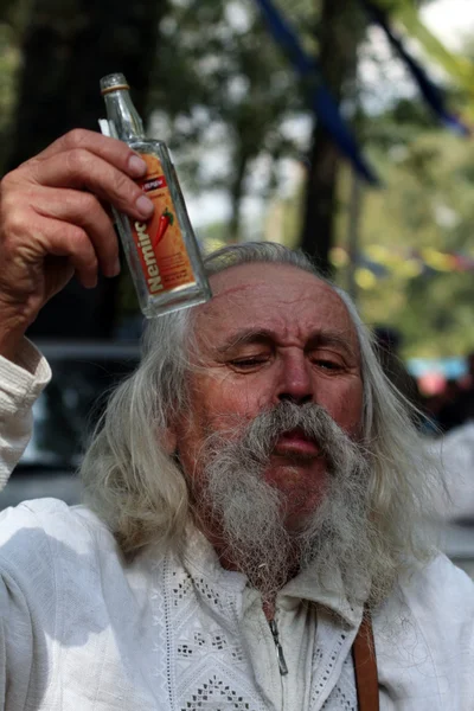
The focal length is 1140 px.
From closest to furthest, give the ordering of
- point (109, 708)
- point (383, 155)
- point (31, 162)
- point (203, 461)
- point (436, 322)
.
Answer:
point (31, 162) → point (109, 708) → point (203, 461) → point (383, 155) → point (436, 322)

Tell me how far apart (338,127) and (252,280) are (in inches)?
322

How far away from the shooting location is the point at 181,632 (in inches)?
95.0

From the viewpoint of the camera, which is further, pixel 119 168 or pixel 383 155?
pixel 383 155

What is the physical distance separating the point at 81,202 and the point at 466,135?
12.6 m

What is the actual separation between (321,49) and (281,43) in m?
2.28

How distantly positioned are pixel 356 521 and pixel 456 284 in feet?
153

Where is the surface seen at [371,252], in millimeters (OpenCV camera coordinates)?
(3743, -2852, 31828)

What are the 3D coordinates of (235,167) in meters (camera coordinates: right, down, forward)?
(-0.03, -2.93, 17.86)

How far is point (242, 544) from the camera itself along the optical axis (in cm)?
257

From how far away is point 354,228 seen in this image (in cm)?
1714

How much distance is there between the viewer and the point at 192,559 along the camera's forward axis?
257 cm

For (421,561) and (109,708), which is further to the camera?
(421,561)

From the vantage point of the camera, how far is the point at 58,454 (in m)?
5.46

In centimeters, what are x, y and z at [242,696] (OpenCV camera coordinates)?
(1, 70, 234)

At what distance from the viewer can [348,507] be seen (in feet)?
8.68

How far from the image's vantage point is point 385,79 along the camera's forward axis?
13.2m

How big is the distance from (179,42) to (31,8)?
4.74m

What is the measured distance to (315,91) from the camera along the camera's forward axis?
36.2 ft

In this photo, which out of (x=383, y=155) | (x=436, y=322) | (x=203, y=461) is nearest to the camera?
(x=203, y=461)

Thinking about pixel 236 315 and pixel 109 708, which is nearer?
pixel 109 708

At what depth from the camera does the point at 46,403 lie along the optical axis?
566cm

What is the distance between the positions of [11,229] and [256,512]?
3.19ft
